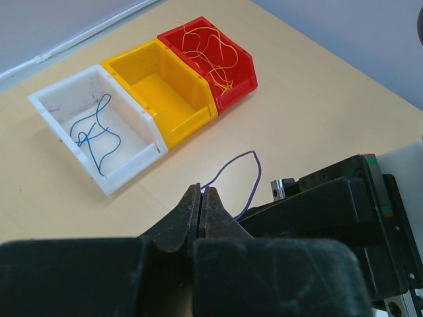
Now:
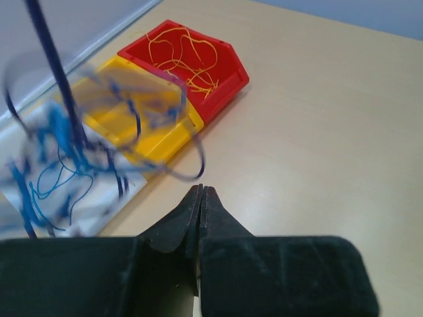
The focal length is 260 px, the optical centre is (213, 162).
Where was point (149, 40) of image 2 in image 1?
[185, 32]
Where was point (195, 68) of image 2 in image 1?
[215, 64]
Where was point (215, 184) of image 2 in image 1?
[217, 164]
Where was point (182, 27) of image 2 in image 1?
[214, 28]
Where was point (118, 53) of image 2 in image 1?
[158, 37]
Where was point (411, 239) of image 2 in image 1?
hidden
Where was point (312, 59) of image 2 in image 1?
[307, 80]
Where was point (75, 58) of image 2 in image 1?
[106, 22]
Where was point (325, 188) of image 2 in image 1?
hidden
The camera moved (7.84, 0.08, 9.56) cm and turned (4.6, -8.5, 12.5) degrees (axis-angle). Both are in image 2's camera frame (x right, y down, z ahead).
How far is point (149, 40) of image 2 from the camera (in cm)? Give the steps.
Same point in image 1: (185, 32)
Lens distortion: small
With the camera's turn undone = (185, 32) rotated by (-4.6, 8.5, -12.5) degrees = (200, 63)
Parallax in x = 200 − 149 = 51 px
Pixels from centre = 200 − 213 = -13 px
Depth = (focal length × move right − pixels from centre × move ahead) / parallax = (260 × 7.84 − (-13) × 9.56) / 51 = (2038.4 − (-124.28)) / 51 = 2162.68 / 51 = 42.4 cm
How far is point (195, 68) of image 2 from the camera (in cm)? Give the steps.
Same point in image 1: (215, 64)
Lens distortion: small
With the camera's turn undone = (215, 64) rotated by (-4.6, 8.5, -12.5) degrees = (234, 84)
Parallax in x = 234 − 195 = 39 px
Pixels from centre = 234 − 213 = 21 px
Depth = (focal length × move right − pixels from centre × move ahead) / parallax = (260 × 7.84 − 21 × 9.56) / 39 = (2038.4 − 200.76) / 39 = 1837.64 / 39 = 47.1 cm
